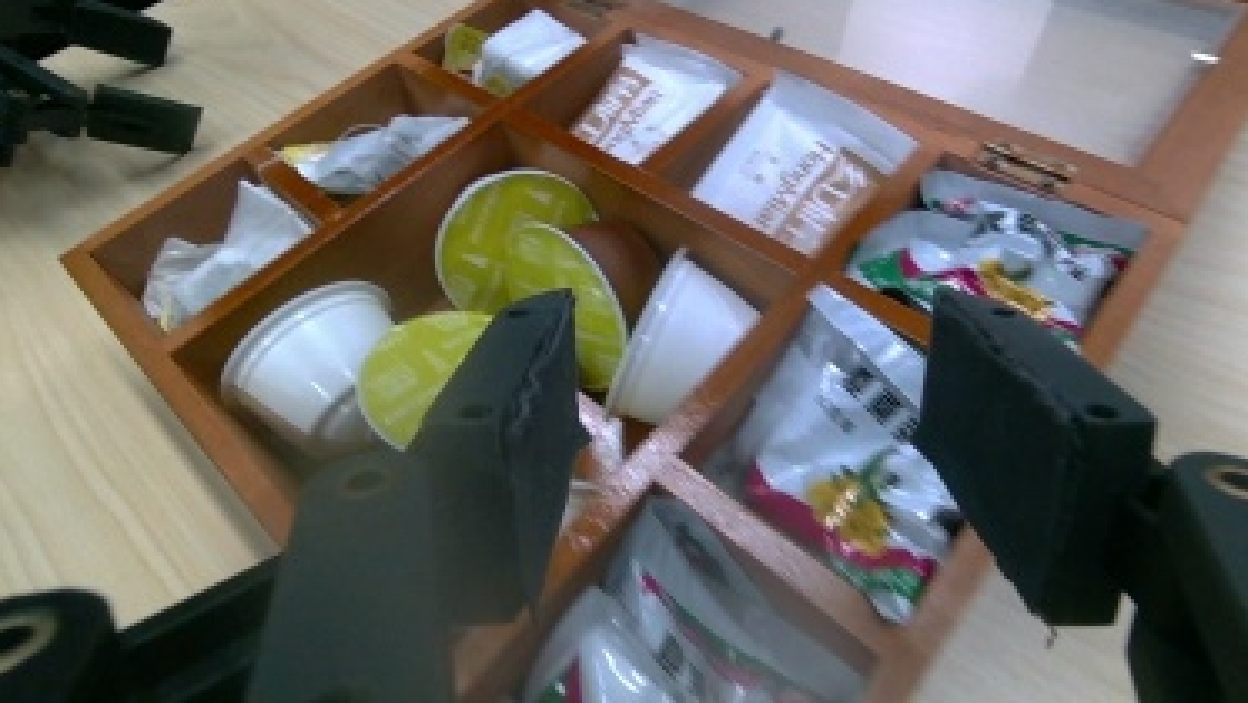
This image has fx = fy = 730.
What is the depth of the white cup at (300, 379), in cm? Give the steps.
Real size ~ 4.2 cm
Endpoints: (292, 439), (314, 290)
Size in pixels = sqrt((314 - 292)**2 + (439 - 290)**2) = 151 px
Depth = focal length * real size / size in pixels = 730 * 4.2 / 151 = 20.3 cm
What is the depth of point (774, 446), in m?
0.175
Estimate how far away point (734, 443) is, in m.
0.181
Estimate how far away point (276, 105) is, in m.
0.362
